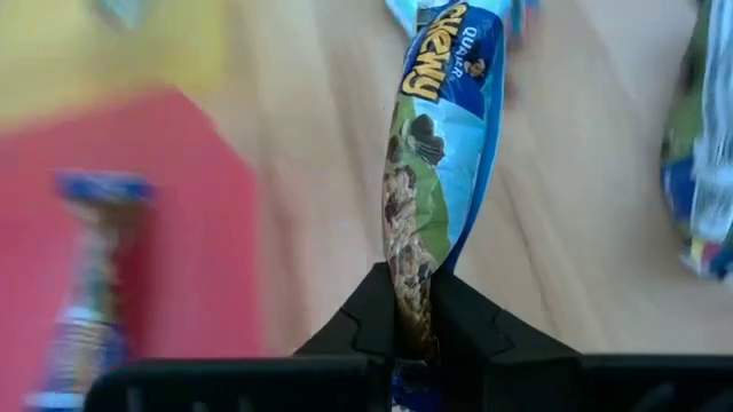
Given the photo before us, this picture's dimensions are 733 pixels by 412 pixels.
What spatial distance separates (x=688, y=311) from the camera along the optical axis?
149 millimetres

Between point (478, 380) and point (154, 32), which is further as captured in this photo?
point (154, 32)

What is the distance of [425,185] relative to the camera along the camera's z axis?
0.282 feet

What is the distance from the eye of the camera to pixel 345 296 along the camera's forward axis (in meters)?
0.182

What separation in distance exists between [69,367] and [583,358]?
0.224 meters

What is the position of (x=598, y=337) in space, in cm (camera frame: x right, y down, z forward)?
(9.6, 5.3, 15.3)

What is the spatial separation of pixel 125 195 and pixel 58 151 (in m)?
0.037

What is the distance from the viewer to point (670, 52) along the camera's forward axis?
182mm

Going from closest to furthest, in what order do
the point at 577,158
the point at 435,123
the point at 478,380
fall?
the point at 478,380, the point at 435,123, the point at 577,158

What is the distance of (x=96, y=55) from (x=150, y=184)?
5.37 inches

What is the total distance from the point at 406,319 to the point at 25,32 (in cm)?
40.7

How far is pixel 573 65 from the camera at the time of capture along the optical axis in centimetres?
19.1

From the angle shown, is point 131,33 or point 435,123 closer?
point 435,123

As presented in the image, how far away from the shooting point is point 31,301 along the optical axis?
0.729 ft

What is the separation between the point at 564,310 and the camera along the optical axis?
0.159m

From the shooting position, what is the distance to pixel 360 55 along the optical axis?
8.78 inches

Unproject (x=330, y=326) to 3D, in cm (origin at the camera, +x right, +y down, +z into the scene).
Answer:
(-0.7, 2.1, 6.9)
